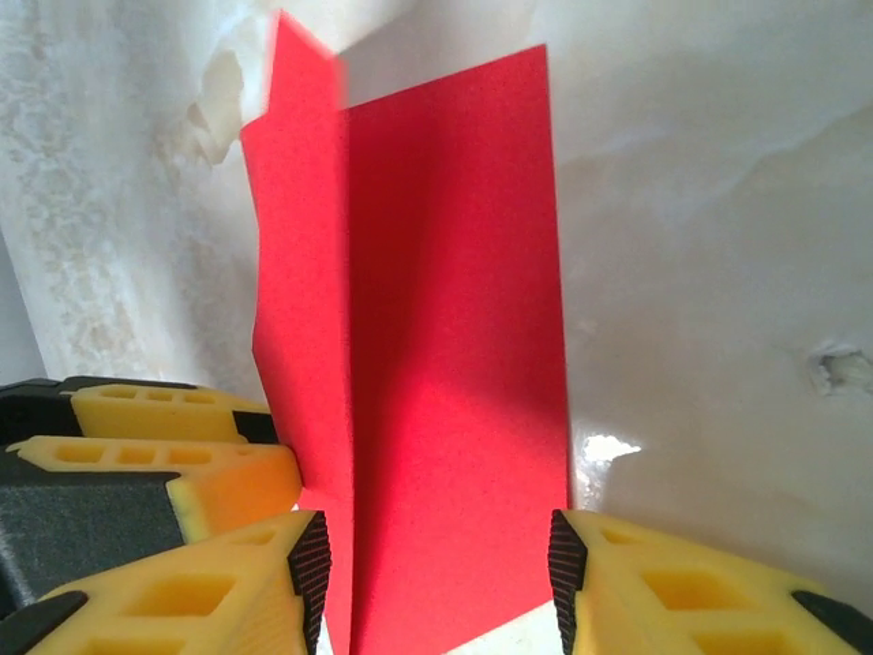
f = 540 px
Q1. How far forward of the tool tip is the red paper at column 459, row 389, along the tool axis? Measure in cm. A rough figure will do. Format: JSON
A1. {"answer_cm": 3}

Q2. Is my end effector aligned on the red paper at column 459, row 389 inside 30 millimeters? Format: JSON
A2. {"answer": true}

